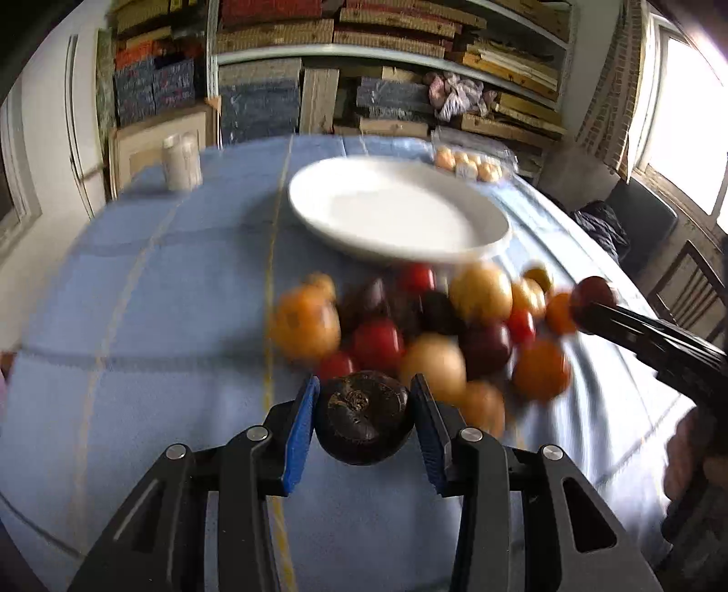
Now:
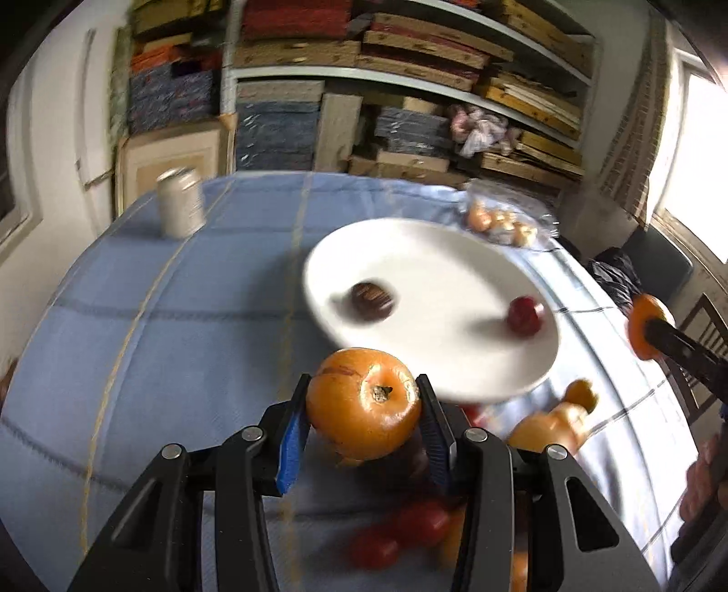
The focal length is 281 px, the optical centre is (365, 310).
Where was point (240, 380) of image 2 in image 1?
[235, 267]
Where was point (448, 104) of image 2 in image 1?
[425, 72]
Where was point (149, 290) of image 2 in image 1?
[158, 226]
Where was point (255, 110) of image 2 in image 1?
[238, 91]
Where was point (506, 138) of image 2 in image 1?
[482, 100]
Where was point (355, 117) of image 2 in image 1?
[334, 89]
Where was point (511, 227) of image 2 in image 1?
[476, 165]
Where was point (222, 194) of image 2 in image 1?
[215, 158]
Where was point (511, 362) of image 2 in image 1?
[466, 250]
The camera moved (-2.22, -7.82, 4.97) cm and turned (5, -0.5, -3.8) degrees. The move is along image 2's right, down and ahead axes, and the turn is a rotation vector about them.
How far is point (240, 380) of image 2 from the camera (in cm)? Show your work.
Match in image 1: (235, 267)
Lens distortion: too large to triangulate
Depth by eye ≈ 19.0 cm
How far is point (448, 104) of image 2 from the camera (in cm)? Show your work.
Match in image 1: (425, 72)
Lens distortion: too large to triangulate
Depth by eye ≈ 111.3 cm
